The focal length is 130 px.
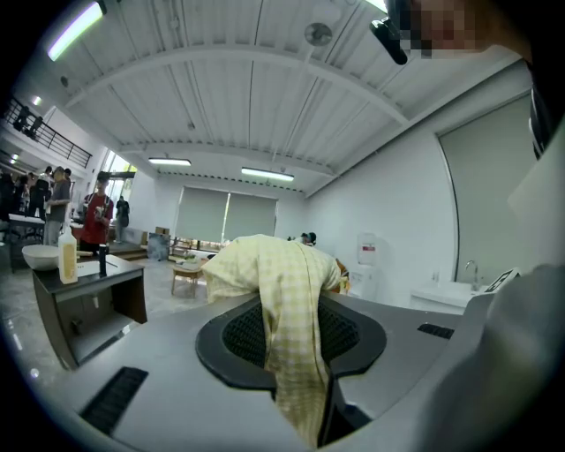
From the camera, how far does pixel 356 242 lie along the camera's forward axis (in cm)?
221.5

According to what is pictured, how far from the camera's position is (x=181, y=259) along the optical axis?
1863 mm

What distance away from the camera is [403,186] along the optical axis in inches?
55.31

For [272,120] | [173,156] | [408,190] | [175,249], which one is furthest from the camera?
[175,249]

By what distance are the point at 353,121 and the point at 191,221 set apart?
4737mm

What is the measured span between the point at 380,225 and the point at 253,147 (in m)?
2.671

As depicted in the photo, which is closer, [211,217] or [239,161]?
[239,161]

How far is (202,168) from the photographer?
3.274m

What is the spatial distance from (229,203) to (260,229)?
4.363 feet

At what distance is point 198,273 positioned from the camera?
179.5 cm

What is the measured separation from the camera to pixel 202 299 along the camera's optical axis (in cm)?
174.3

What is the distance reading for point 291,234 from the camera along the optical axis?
439.8 cm

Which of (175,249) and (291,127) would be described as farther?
(175,249)

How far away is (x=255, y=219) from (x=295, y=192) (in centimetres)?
162.3

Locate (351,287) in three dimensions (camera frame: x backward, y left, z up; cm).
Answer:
(-172.7, -95.3, -89.4)

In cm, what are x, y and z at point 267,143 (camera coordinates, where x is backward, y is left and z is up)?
(-227.4, 34.0, 155.4)

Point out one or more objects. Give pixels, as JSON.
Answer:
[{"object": "cloth", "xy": [283, 274]}]

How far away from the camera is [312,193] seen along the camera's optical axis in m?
4.198
